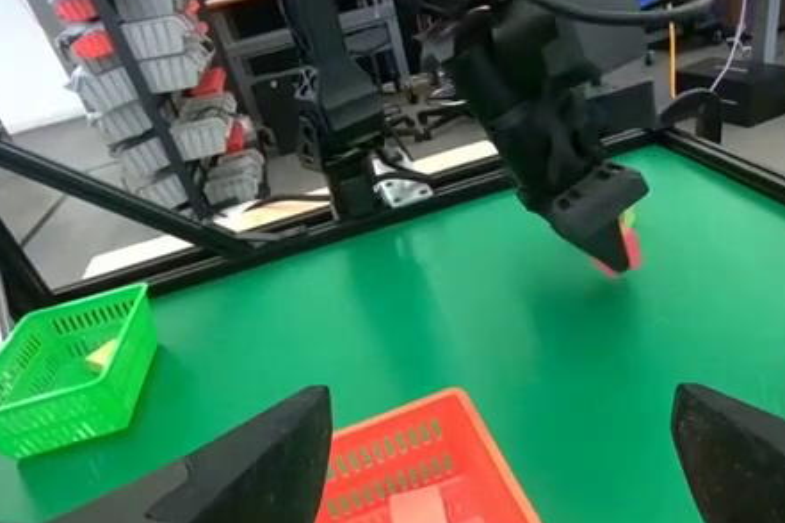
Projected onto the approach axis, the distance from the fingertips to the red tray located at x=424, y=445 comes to 17.9 centimeters.
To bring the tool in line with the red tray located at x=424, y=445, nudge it left.
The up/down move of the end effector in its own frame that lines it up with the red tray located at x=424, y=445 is 13.1 centimeters down.
